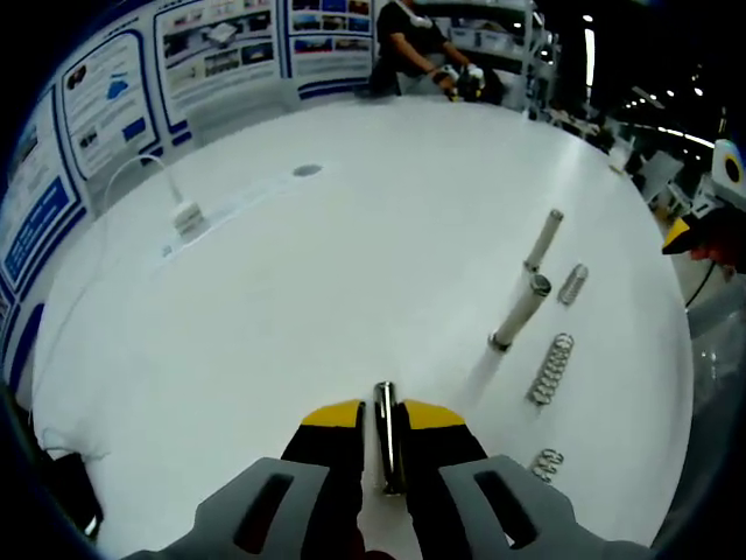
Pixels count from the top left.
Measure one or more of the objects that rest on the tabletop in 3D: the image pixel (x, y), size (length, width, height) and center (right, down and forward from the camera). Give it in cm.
1. metal cylinder: [539, 287]; [1.3, 1.2, 5.8]; [7.9, 2.2, 11.8] cm

